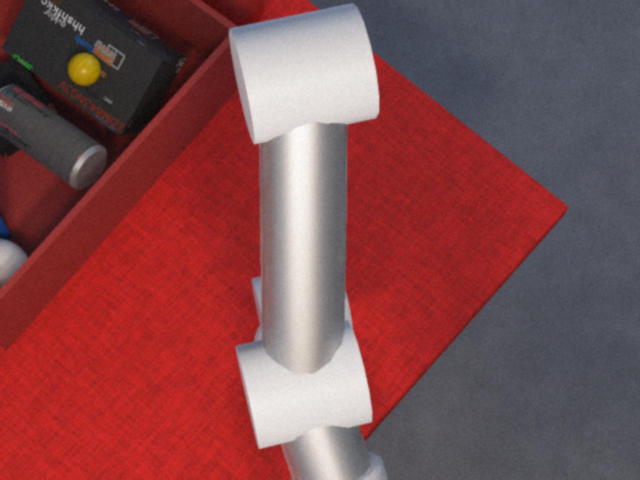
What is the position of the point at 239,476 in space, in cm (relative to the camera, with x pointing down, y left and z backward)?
(24.1, 8.2, -144.4)

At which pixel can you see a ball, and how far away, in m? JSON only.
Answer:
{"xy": [84, 69], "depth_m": 1.477}

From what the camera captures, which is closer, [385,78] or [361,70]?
[361,70]

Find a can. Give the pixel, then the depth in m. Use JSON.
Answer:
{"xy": [50, 138], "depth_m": 1.459}

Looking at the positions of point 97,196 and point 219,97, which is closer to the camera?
point 97,196

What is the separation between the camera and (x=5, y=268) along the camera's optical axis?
4.744 feet

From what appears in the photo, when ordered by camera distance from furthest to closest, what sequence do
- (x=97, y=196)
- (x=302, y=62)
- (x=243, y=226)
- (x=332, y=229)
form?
(x=243, y=226) > (x=97, y=196) > (x=332, y=229) > (x=302, y=62)

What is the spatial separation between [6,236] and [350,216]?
369 millimetres

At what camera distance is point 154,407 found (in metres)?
1.466

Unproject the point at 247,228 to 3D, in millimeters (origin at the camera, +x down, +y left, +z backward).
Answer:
(-12, 79, -1535)

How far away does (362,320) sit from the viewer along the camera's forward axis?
150.3 cm

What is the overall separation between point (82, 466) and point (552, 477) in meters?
0.908

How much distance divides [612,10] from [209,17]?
3.596 feet

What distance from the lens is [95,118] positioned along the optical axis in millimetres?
1518

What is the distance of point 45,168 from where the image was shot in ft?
5.084

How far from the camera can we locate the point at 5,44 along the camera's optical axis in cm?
154.1

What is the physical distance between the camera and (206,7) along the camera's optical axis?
1.489 m

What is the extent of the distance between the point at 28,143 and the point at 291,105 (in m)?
0.668

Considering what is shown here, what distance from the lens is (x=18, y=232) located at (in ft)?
5.000
